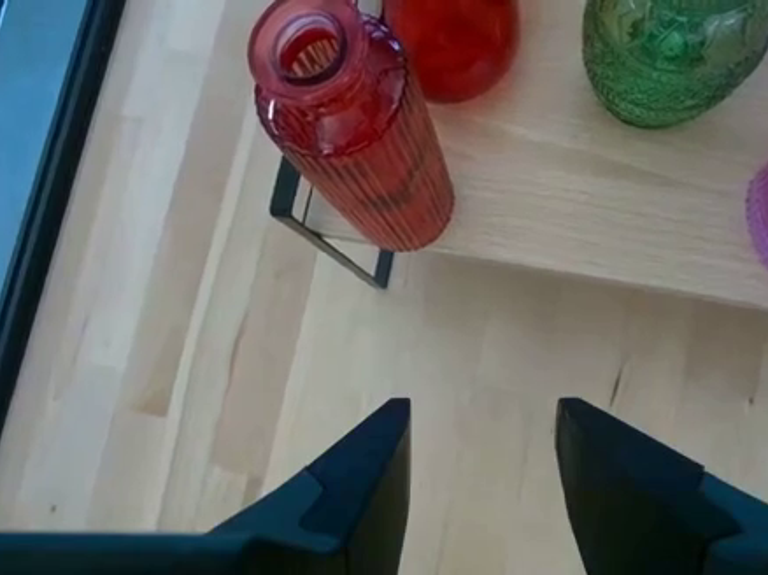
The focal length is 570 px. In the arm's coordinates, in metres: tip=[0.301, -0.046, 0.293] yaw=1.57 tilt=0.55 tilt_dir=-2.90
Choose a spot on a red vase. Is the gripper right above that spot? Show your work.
Red vase: pixel (349, 121)
Where the gripper would land: (508, 425)
Error right in the image ~ -0.038 m
Error up in the image ~ 0.085 m
Image right, in the arm's axes = (cos(yaw), sin(yaw)) = (cos(1.57), sin(1.57)) = (0.001, 1.000)
Image up, in the arm's axes = (-sin(yaw), cos(yaw)) = (-1.000, 0.001)
Move = error right * image right + error up * image up = -0.038 * (0.001, 1.000) + 0.085 * (-1.000, 0.001) = (-0.085, -0.038) m
Target = tip + move = (0.301, -0.046) + (-0.085, -0.038) = (0.216, -0.084) m
Length of the move = sqrt((-0.085)**2 + (-0.038)**2) = 0.093 m
Lined up (within 0.02 m)? 0.093 >= 0.02, so no
